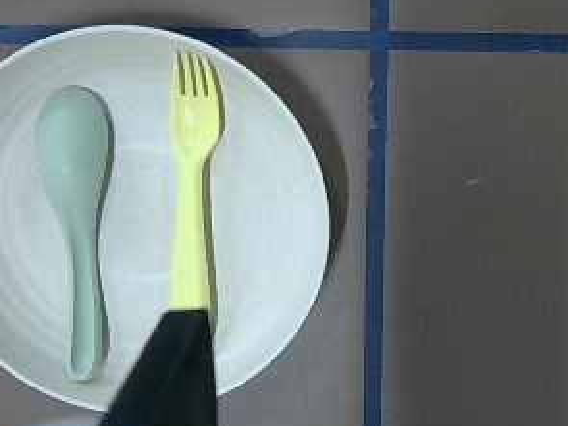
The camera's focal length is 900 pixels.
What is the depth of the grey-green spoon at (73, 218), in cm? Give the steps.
Real size ≈ 15.2 cm
Endpoints: (73, 87), (73, 378)
Size in pixels = 378 - 87 = 291 px
Depth = focal length × real size / size in pixels = 900 × 15.2 / 291 = 47.0 cm
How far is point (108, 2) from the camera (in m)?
0.457
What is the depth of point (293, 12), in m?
0.459
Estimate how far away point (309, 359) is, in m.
0.491
